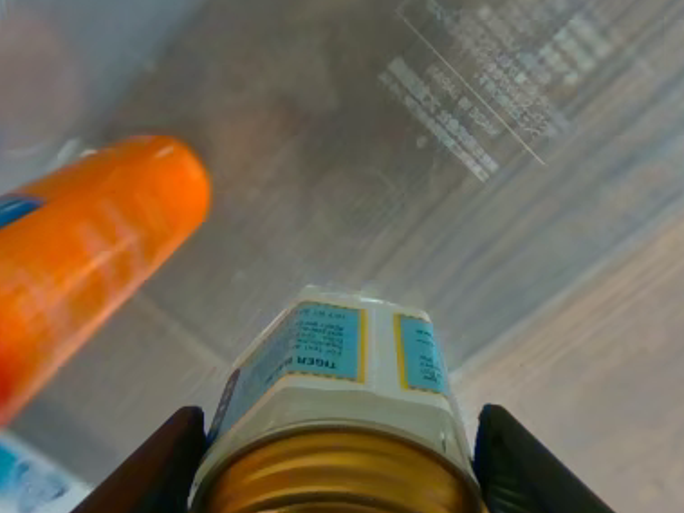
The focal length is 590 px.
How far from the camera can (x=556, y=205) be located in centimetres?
14.1

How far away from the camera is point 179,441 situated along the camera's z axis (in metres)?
0.082

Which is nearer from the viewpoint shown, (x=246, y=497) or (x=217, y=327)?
(x=246, y=497)

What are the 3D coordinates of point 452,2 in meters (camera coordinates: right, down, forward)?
(0.024, -0.055, 0.124)

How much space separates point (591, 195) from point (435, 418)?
8.5 centimetres

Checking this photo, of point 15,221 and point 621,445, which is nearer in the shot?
point 15,221

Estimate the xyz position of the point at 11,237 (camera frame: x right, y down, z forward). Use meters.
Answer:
(-0.046, -0.003, 0.082)

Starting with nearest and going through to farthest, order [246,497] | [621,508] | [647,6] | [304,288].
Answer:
[246,497] → [647,6] → [304,288] → [621,508]

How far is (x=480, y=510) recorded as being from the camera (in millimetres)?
81

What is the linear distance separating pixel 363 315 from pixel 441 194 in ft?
0.180

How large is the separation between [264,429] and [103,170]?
0.064 m

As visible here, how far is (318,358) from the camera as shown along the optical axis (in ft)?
0.278

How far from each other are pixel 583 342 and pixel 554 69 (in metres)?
0.072

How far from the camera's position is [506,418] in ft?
0.287

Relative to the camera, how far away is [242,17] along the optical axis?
12.9cm

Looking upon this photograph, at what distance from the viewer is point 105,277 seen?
0.318ft

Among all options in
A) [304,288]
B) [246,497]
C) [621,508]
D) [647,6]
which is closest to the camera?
[246,497]

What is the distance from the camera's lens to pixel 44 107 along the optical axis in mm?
142

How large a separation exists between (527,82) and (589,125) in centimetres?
1.8

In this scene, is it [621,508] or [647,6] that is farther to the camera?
[621,508]

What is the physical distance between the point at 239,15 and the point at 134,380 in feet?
0.353

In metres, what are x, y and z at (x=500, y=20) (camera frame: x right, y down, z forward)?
(0.035, -0.051, 0.125)

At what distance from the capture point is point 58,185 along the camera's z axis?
10.0 centimetres
